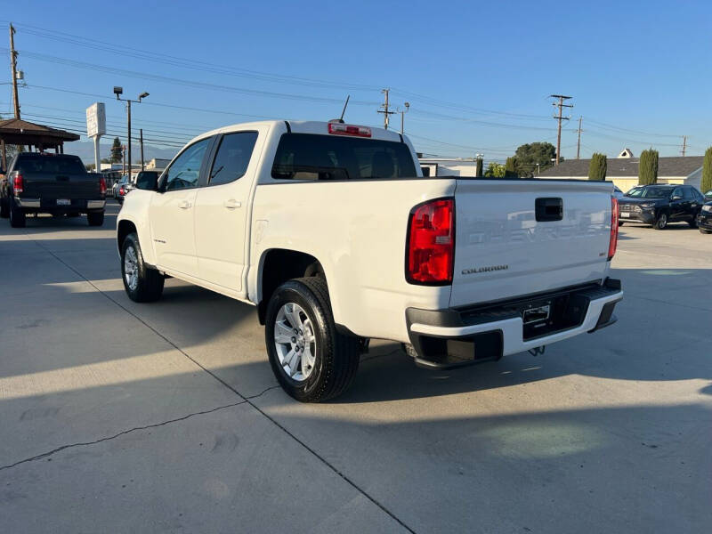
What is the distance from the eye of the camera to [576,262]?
3643 mm

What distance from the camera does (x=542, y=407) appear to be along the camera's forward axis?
12.4 feet

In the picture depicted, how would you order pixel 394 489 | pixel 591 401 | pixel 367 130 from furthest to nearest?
pixel 367 130 → pixel 591 401 → pixel 394 489

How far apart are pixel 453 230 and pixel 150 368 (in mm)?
2802

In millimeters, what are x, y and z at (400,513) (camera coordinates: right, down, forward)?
(208, 1166, 2539)

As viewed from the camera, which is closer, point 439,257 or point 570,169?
point 439,257

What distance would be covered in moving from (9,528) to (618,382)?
13.4ft

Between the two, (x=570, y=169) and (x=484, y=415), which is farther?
(x=570, y=169)

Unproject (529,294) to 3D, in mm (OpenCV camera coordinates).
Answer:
(1079, 169, 3352)

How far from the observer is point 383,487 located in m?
2.75

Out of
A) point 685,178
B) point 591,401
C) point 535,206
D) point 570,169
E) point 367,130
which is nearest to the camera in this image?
point 535,206

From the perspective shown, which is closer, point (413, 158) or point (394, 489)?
point (394, 489)

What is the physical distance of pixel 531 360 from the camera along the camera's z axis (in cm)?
475

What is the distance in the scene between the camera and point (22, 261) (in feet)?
30.1

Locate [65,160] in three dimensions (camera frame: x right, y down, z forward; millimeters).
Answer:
(-7974, -2919, 14758)

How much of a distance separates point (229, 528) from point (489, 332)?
5.29 feet

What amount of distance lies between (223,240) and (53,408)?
5.63 ft

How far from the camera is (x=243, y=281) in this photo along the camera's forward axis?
425cm

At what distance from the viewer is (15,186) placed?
13.4 metres

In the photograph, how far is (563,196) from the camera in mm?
3455

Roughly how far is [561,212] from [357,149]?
2055 mm

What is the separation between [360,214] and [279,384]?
1.62m

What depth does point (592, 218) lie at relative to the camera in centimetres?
369
